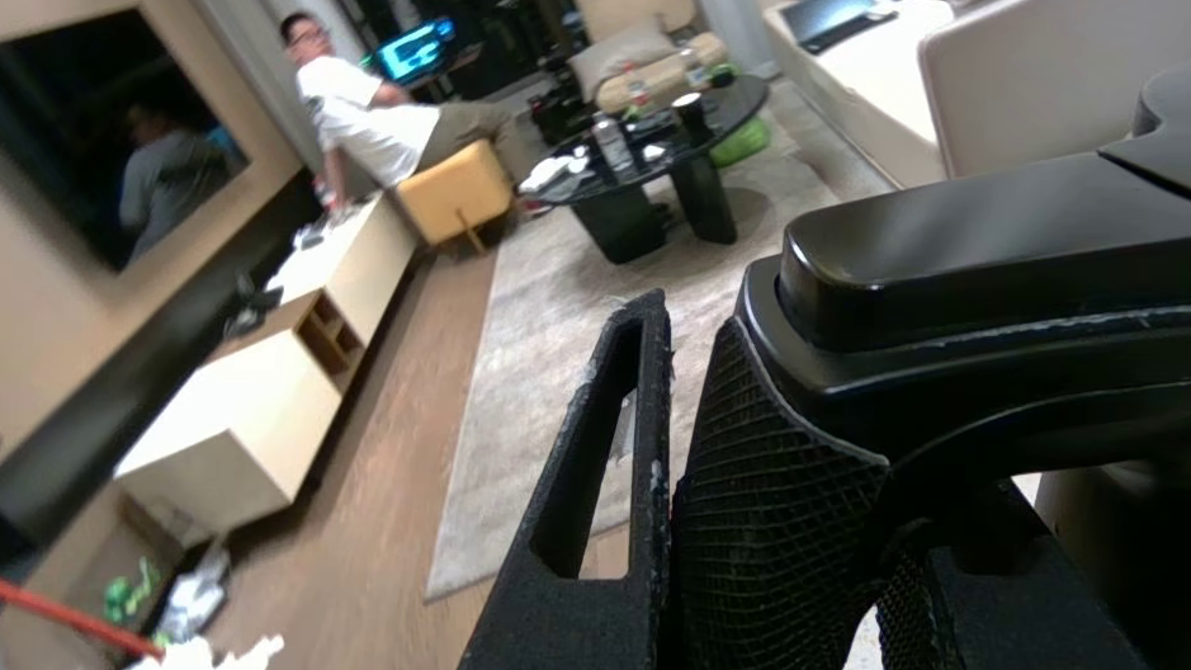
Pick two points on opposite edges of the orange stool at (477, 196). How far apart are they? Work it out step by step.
Physical span ≈ 46.2 cm
Opposite edges: (417, 230), (511, 178)
Span in the image = √((511 - 417)² + (230 - 178)²) = 107 px
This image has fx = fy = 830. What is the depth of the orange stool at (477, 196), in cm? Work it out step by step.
Depth = focal length · physical span / span in the image = 830 · 46.2 / 107 = 358.4 cm
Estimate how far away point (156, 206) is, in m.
2.787
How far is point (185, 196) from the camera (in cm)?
293.9
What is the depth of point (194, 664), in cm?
209.8
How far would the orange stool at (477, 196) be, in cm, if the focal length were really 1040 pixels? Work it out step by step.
Depth = focal length · physical span / span in the image = 1040 · 46.2 / 107 = 449.0 cm
